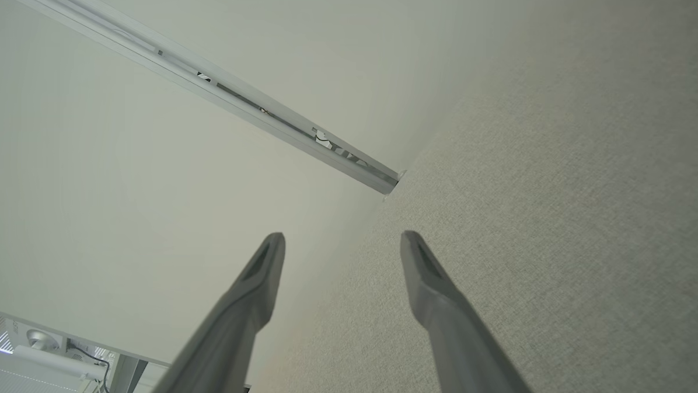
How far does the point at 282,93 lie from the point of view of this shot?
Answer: Roughly 687 mm
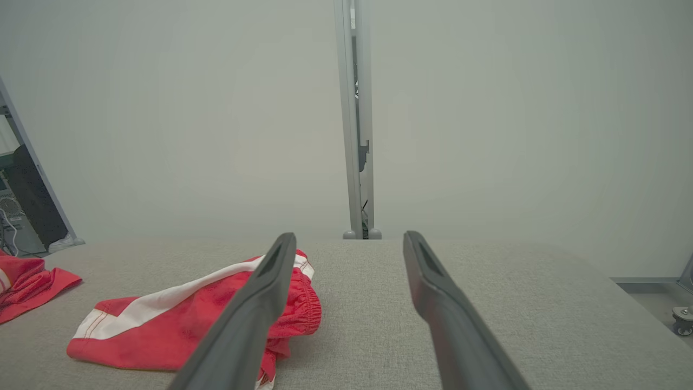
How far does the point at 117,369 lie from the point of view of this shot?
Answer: Roughly 259 mm
